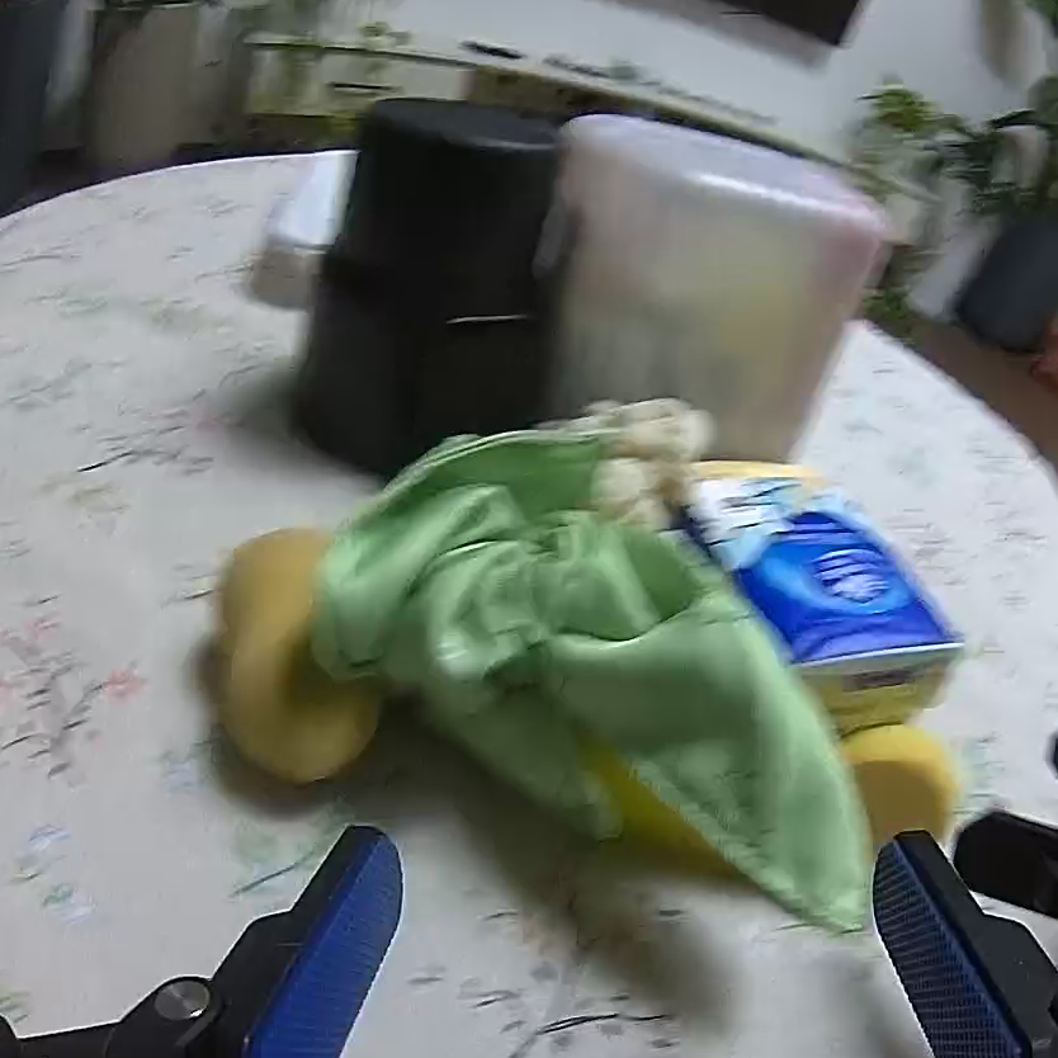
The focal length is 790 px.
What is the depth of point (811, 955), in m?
0.17
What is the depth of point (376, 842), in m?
0.11
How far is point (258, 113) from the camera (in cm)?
133.3
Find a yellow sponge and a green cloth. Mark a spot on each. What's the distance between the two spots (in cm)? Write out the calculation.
Yellow sponge: pixel (297, 723), depth ≈ 14.3 cm
Green cloth: pixel (544, 626), depth ≈ 13.7 cm
Gap across the image ≈ 5.4 cm
Depth gap = 14.3 - 13.7 = 0.6 cm
Distance = √(gap across the image² + depth gap²) = √(5.4² + 0.6²) = 5.4 cm
